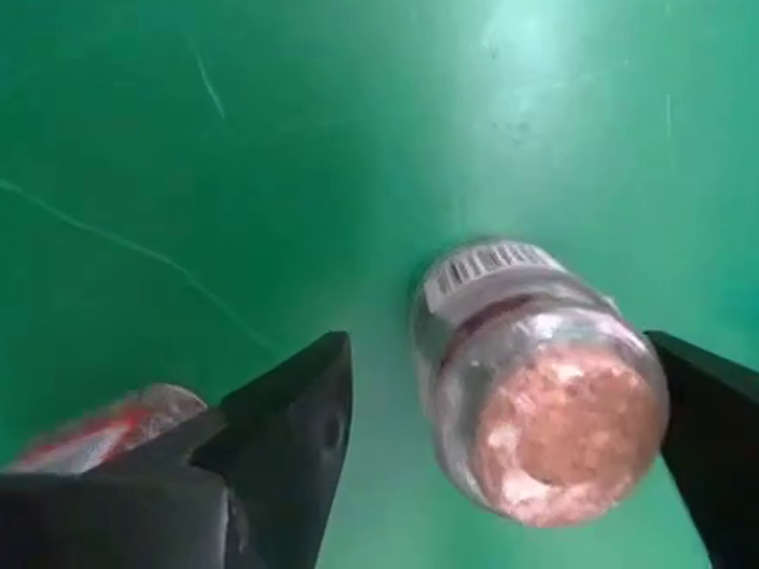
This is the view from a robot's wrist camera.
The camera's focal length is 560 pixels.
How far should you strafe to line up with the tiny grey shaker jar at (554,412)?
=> 0.5 centimeters to the right
